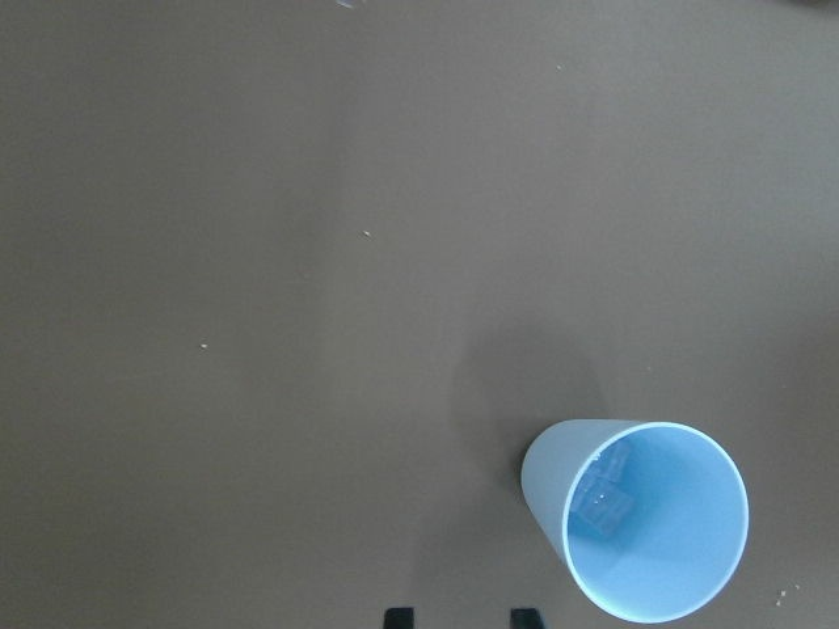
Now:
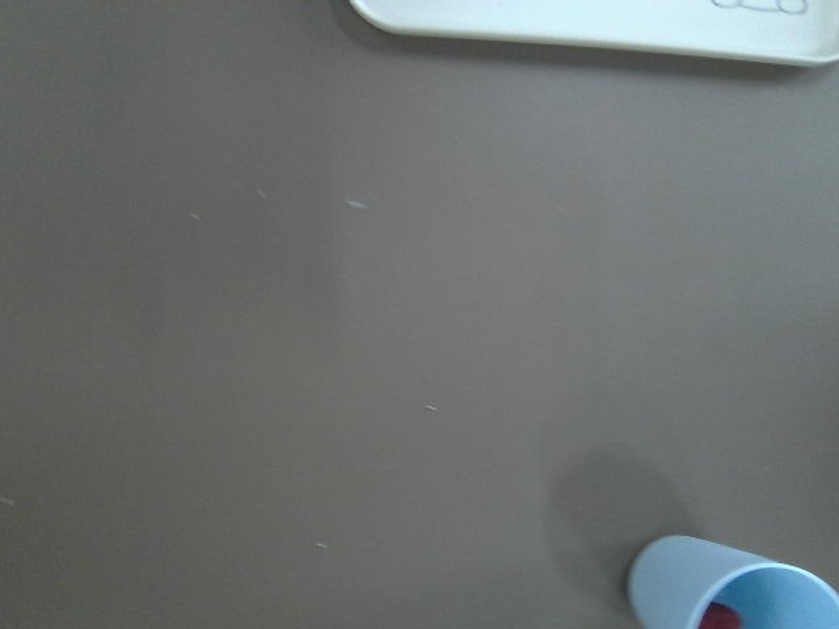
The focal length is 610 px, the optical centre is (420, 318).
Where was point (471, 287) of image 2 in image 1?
[439, 122]
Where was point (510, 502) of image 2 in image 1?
[426, 351]
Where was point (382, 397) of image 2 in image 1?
[318, 209]
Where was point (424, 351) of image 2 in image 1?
[374, 174]
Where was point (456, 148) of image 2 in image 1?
out of view
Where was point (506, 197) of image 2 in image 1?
[498, 41]
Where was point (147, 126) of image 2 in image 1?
out of view
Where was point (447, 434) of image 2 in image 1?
[378, 265]
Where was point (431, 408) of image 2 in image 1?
[368, 234]
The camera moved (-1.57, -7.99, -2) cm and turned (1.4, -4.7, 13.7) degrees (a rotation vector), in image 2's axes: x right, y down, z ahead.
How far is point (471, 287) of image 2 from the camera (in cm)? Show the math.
In image 1: (439, 122)
Lens distortion: small
Corrected for the turn = (439, 122) rotated by (-1.4, 4.7, -13.7) degrees = (443, 133)
Shift in y = 133 - 287 = -154 px
Pixels from centre = 133 - 318 = -185 px
Depth = (focal length * move down - pixels from centre * move ahead) / shift = (610 * (-7.99) - (-185) * (-2)) / (-154) = (-4873.9 - 370) / (-154) = -5243.9 / (-154) = 34.1 cm
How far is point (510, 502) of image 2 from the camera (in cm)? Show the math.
In image 1: (426, 351)
Lens distortion: small
Corrected for the turn = (426, 351) rotated by (-1.4, 4.7, -13.7) degrees = (485, 358)
Shift in y = 358 - 502 = -144 px
Pixels from centre = 358 - 318 = 40 px
Depth = (focal length * move down - pixels from centre * move ahead) / shift = (610 * (-7.99) - 40 * (-2)) / (-144) = (-4873.9 - (-80)) / (-144) = -4793.9 / (-144) = 33.3 cm
